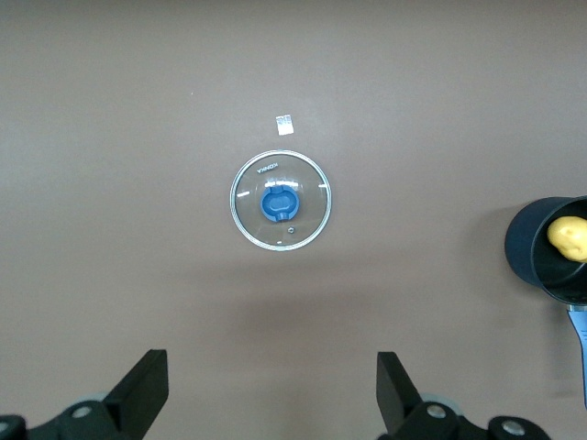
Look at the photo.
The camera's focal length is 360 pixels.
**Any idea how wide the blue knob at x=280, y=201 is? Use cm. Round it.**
~6 centimetres

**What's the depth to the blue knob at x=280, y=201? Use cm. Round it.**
~57 centimetres

